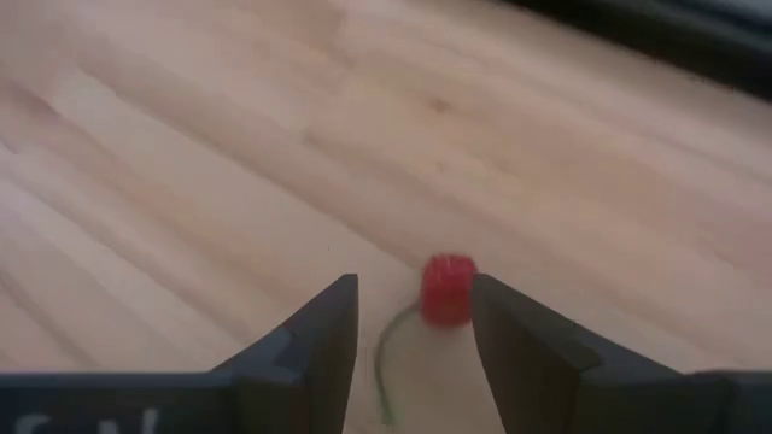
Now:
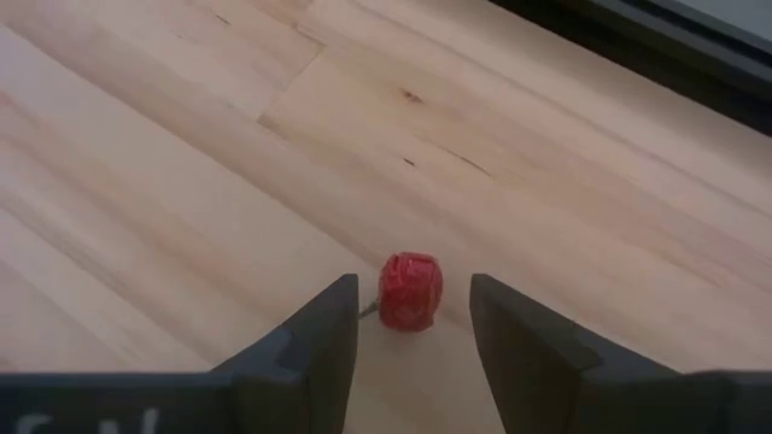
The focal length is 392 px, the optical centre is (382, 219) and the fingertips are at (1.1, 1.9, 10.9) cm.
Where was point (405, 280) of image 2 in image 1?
[443, 280]
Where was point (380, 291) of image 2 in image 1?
[421, 290]
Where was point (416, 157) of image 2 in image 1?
[448, 161]
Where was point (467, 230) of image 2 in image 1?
[501, 230]
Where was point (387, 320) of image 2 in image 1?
[428, 317]
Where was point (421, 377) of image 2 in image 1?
[462, 372]
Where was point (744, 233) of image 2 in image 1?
out of view
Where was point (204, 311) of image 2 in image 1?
[255, 311]
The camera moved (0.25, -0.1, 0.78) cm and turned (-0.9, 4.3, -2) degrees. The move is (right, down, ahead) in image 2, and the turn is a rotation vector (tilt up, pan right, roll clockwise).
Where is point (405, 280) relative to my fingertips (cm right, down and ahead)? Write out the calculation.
In image 1: (443, 280)
Lens distortion: small
With the camera's turn undone = (443, 280) rotated by (0.9, -4.3, 2) degrees = (411, 275)
Disparity in x = 411 − 405 = 6 px, too small to triangulate
Estimated depth ≈ 11.7 cm
Right of the camera = (x − centre x) × depth ÷ focal length = (405 − 382) × 11.7 ÷ 392 = 0.7 cm
Down from the camera = (y − centre y) × depth ÷ focal length = (280 − 219) × 11.7 ÷ 392 = 1.8 cm
From the fingertips = (right, down, depth) − fingertips = (0.7, 1.8, 11.7) − (1.1, 1.9, 10.9) = (-0.4, -0.1, 0.8) cm
Between the fingers? maybe
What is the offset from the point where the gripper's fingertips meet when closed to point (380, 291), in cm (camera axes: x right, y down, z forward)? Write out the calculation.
In image 1: (421, 290)
Lens distortion: small
With the camera's turn undone = (421, 290) rotated by (0.9, -4.3, 2) degrees = (389, 284)
Disparity in x = 389 − 380 = 9 px, too small to triangulate
Estimated depth ≈ 12.3 cm
Right of the camera = (x − centre x) × depth ÷ focal length = (380 − 382) × 12.3 ÷ 392 = -0.1 cm
Down from the camera = (y − centre y) × depth ÷ focal length = (291 − 219) × 12.3 ÷ 392 = 2.3 cm
From the fingertips = (right, down, depth) − fingertips = (-0.1, 2.3, 12.3) − (1.1, 1.9, 10.9) = (-1.2, 0.4, 1.4) cm
Between the fingers? maybe
